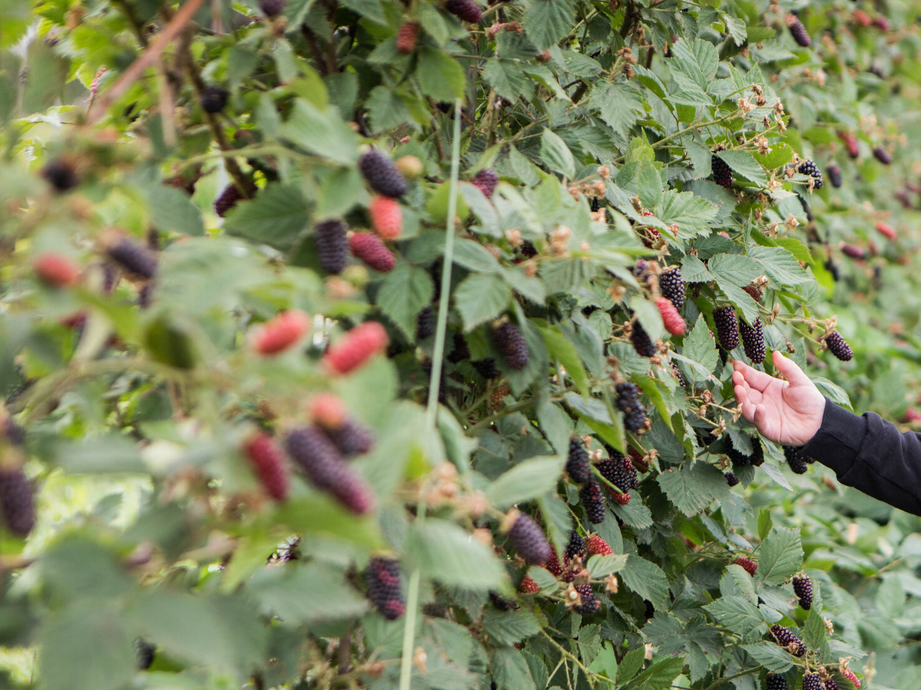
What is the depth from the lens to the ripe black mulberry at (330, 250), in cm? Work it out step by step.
Edges: (327, 219), (338, 273)
Physical span across the view ≈ 3.8 cm
Span in the image = √((338 − 327)² + (273 − 219)²) = 55 px
Focal length ≈ 4210 px
Distance = focal length × physical span ÷ span in the image = 4210 × 3.8 ÷ 55 = 290.9 cm
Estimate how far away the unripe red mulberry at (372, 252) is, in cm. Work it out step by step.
Edges: (350, 233), (393, 268)
Physical span across the view ≈ 3.8 cm
Span in the image = √((393 − 350)² + (268 − 233)²) = 55 px
Distance = focal length × physical span ÷ span in the image = 4210 × 3.8 ÷ 55 = 290.9 cm
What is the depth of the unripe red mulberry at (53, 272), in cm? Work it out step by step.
Edges: (34, 270), (79, 270)
Physical span across the view ≈ 2.5 cm
Span in the image = 79 − 34 = 45 px
Distance = focal length × physical span ÷ span in the image = 4210 × 2.5 ÷ 45 = 233.9 cm
